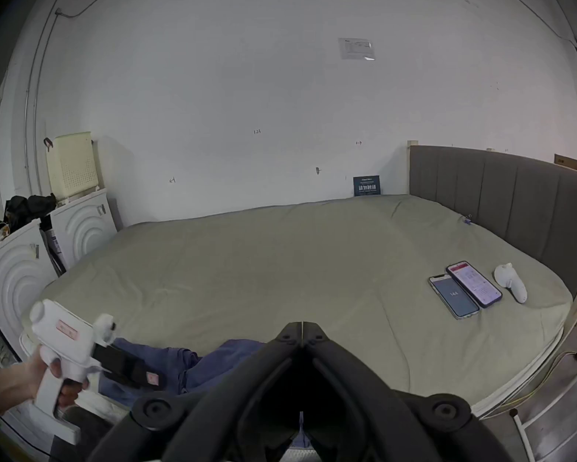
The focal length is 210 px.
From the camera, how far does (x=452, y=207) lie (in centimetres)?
72.6

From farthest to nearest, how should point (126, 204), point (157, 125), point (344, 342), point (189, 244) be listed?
point (126, 204) → point (157, 125) → point (189, 244) → point (344, 342)

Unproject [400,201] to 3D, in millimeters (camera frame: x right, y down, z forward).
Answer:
(592, -161, 999)

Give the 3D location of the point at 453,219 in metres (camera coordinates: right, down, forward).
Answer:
(0.643, -0.048, 0.650)

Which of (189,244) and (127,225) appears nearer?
(189,244)

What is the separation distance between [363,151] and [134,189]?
5.433ft

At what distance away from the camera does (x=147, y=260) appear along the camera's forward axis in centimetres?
72.7

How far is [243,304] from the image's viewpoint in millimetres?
458

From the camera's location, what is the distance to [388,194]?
1278 mm

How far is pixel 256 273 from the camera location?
57.2cm

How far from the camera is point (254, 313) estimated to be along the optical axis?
0.427 m

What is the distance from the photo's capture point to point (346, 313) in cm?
39.3

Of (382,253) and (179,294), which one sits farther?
(382,253)

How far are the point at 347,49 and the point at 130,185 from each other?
178.2 centimetres

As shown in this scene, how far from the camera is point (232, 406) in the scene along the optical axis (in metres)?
0.046

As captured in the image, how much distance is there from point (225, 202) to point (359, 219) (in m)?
0.870

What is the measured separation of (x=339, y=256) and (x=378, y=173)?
2.900 ft

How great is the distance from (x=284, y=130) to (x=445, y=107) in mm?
1146

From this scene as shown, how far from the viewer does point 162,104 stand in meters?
1.091

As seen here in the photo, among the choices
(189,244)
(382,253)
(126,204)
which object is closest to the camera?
(382,253)

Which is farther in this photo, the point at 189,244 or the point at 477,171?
the point at 189,244

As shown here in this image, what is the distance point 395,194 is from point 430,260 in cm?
78.1

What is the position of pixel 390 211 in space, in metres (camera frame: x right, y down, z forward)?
(0.464, -0.091, 0.884)
